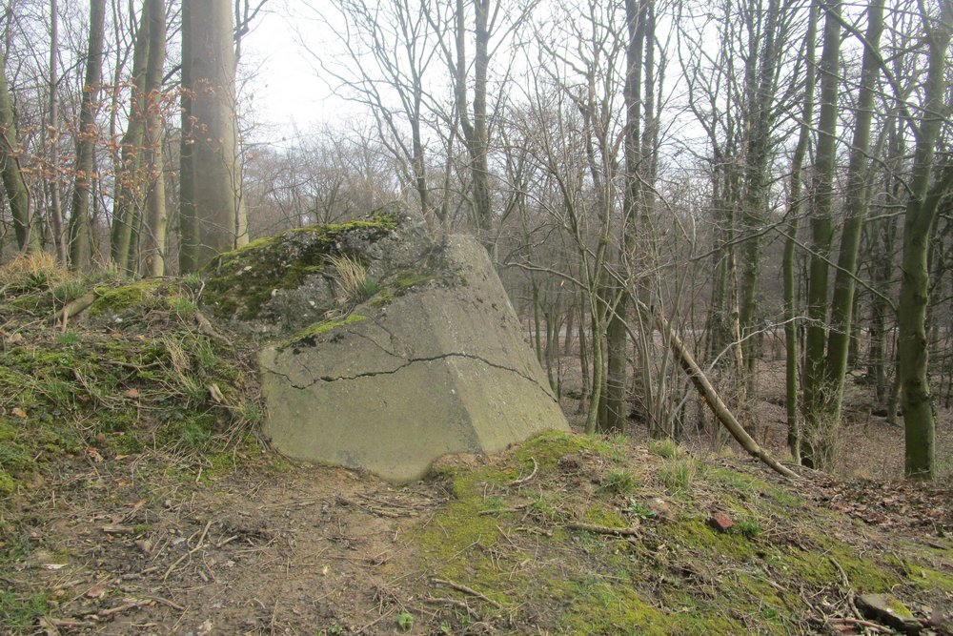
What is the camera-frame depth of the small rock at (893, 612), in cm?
252.7
